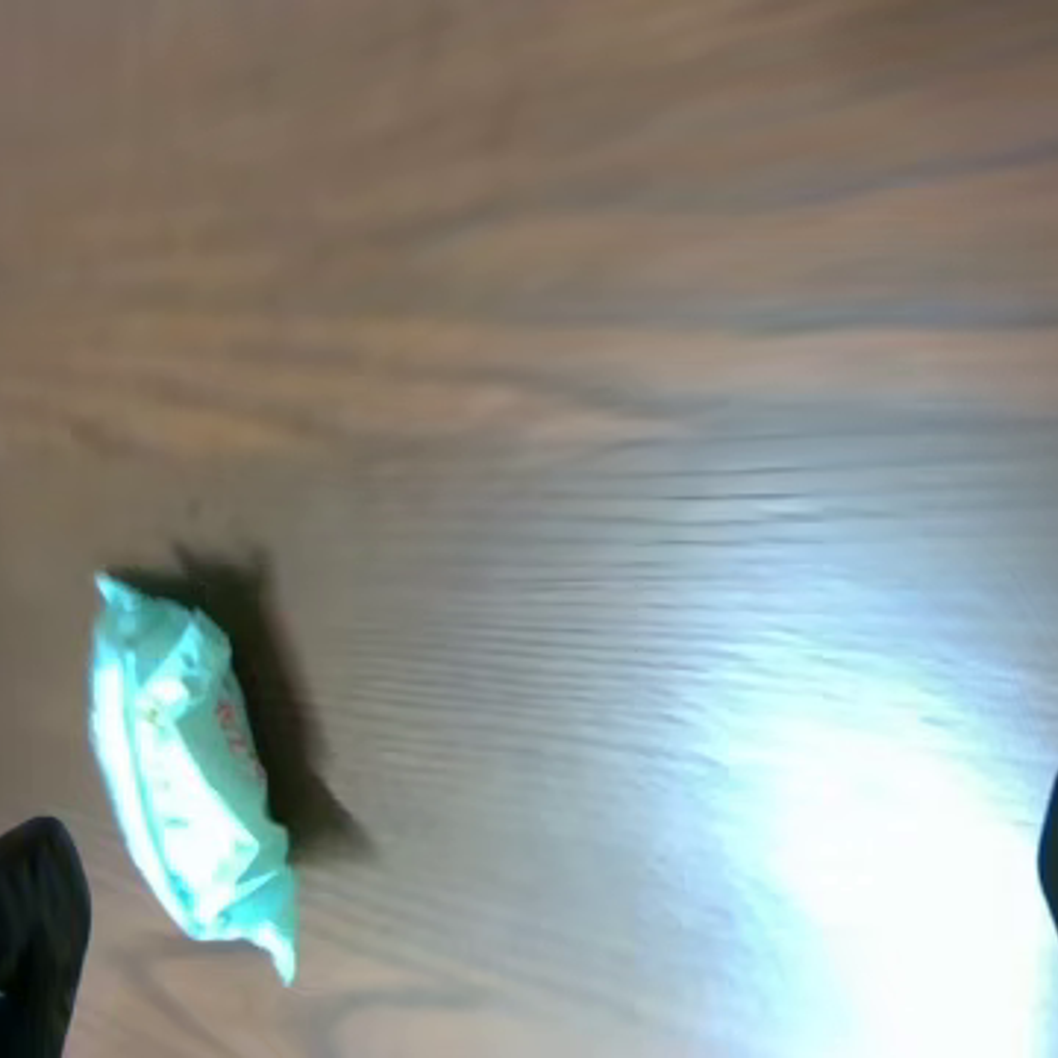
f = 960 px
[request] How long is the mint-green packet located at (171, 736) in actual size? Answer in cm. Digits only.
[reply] 11.3
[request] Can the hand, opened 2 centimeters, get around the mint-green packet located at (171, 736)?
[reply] No
